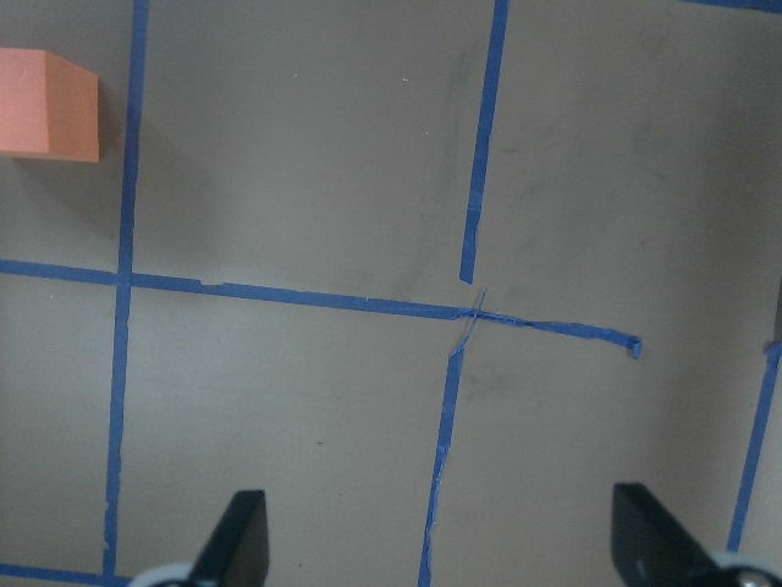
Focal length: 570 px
1. How far sideways must you move the gripper to be aligned with the orange block?
(A) left: 218mm
(B) right: 218mm
A
2. Teleop check: in the wrist view, should I jog up or down to line up with the orange block, and how far?
(A) up: 159mm
(B) down: 159mm
A
3. What's the range from the camera to the orange block?
(A) 696mm
(B) 333mm
B
